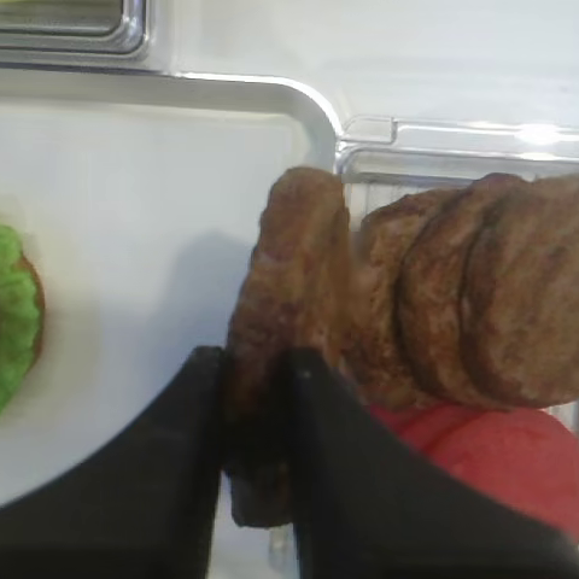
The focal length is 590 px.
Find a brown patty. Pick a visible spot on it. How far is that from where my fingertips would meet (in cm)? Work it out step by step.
Where the fingertips would meet: at (256, 434), depth: about 11.9 cm
Brown patty: at (550, 304), depth: about 22.2 cm
Ahead = object depth - fingertip depth = 22.2 - 11.9 = 10.3 cm
Right of the fingertips: about 11.0 cm
Down from the fingertips: about -2.1 cm
Distance = sqrt(ahead^2 + right^2 + down^2) = sqrt(10.3^2 + 11.0^2 + (-2.1)^2) = 15.2 cm
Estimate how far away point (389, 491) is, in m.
0.066
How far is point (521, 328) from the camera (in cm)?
21.2
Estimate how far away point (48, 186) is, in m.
0.283
